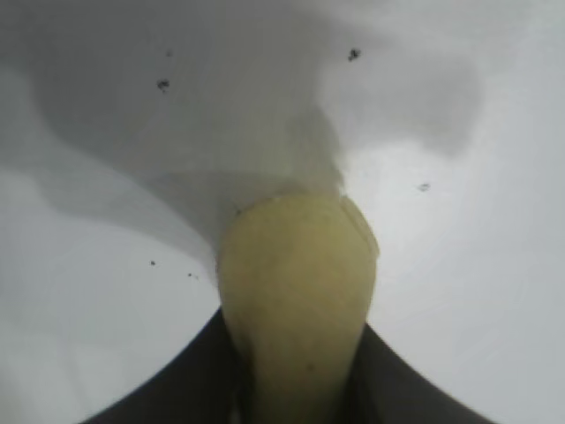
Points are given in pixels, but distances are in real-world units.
Between the spot at column 547, row 285 and the spot at column 351, row 350, what's the distance? Reply in plain English. Answer: It comes to 100 mm.
What's the z-distance of the spot at column 304, row 97 from the camera? Reply in plain English. Answer: Roughly 117 mm from the viewpoint.
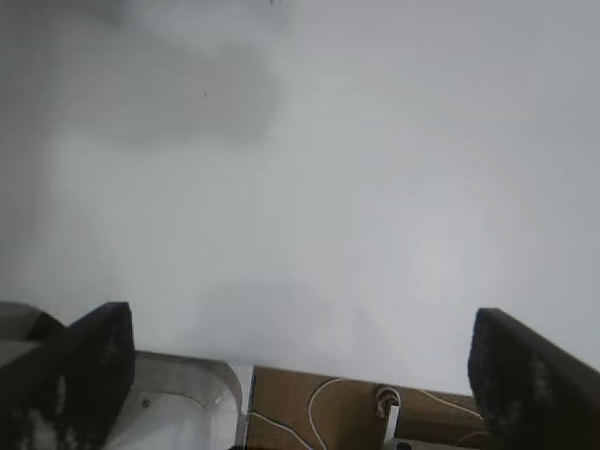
Between the spot at column 401, row 65 and the spot at column 289, row 115, what's the distance? Reply in plain English. Answer: It comes to 77 mm.
What's the z-distance of the spot at column 208, row 196 from the camera? Reply in plain English. Answer: Roughly 315 mm from the viewpoint.
